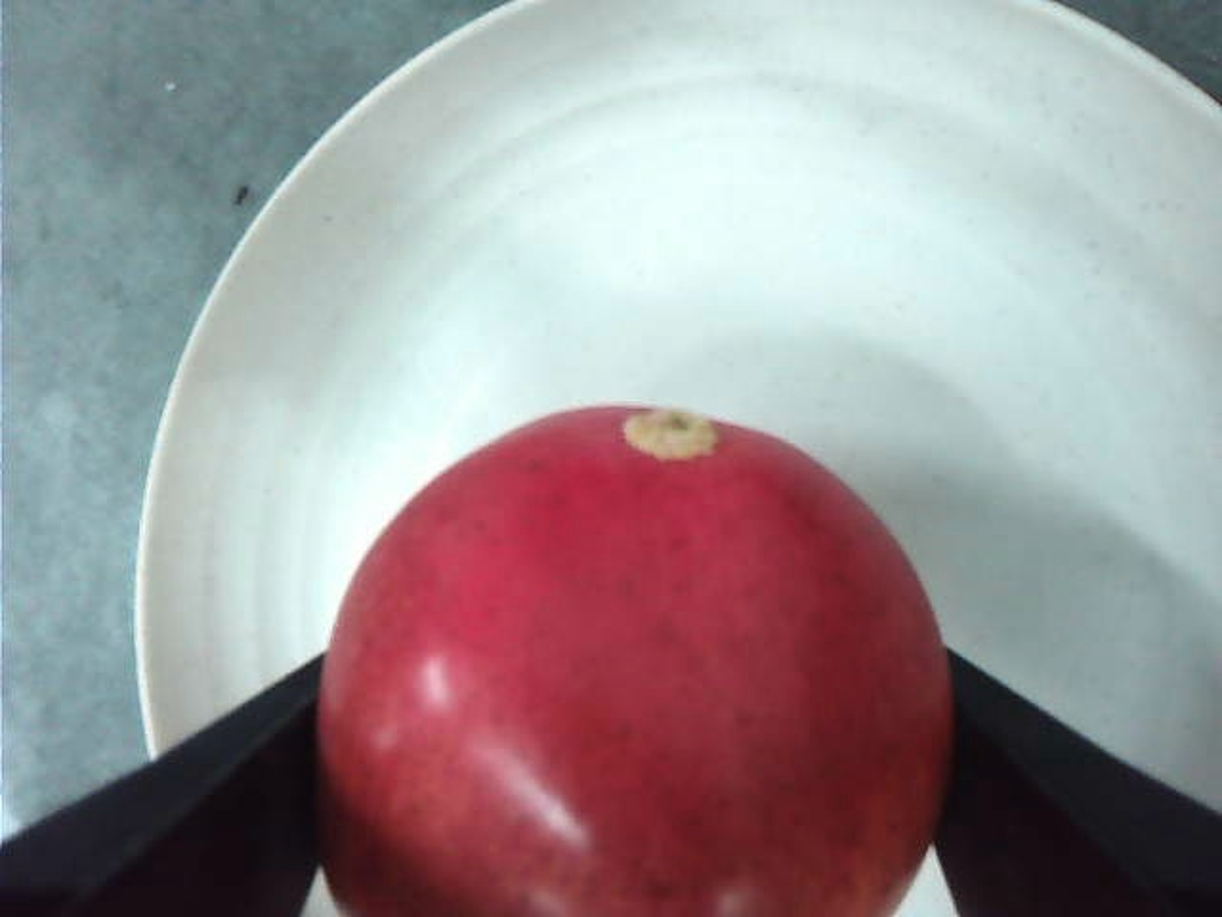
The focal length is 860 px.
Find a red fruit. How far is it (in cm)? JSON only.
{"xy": [634, 679], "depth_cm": 7.3}
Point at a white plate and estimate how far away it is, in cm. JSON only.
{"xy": [902, 237], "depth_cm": 14.3}
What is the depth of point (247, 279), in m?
0.160
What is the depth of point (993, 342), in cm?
13.7
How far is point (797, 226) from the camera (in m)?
0.149
